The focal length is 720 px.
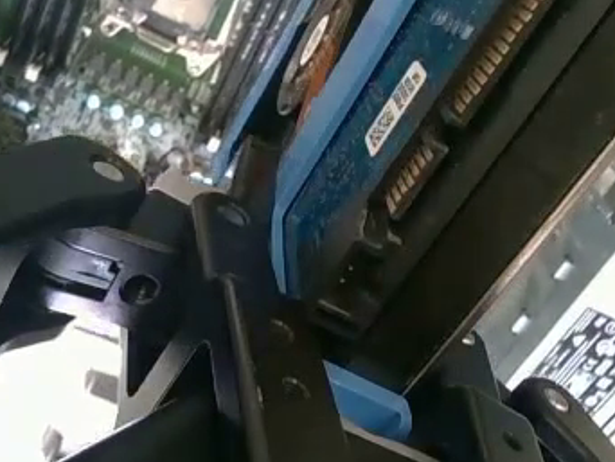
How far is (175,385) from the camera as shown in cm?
9.8

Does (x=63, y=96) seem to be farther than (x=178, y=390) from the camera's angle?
Yes

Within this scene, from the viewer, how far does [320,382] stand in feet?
0.288

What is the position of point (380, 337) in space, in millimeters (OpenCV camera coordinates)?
(11, 16, 109)

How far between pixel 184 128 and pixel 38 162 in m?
0.365

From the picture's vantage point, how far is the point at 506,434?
0.324 feet

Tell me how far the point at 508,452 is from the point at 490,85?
0.049 metres

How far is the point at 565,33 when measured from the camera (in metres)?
0.090

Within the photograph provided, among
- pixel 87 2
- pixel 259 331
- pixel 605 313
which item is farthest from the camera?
pixel 87 2

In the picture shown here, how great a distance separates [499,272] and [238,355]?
4.0 cm

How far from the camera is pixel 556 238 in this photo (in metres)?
0.391

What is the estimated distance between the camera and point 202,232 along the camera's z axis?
0.359 ft

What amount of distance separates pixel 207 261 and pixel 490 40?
0.161ft

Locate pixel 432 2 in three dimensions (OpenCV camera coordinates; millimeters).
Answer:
(19, -35, 111)

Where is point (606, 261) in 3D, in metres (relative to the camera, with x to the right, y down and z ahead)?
(0.145, 0.015, 0.347)

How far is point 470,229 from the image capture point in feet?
0.329

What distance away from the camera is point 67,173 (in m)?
0.102

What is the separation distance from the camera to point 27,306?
0.330 ft

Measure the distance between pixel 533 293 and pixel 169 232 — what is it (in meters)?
0.317

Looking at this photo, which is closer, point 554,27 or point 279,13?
point 554,27

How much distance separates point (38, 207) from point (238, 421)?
0.130 ft

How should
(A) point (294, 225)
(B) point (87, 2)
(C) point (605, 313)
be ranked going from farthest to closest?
(B) point (87, 2), (C) point (605, 313), (A) point (294, 225)
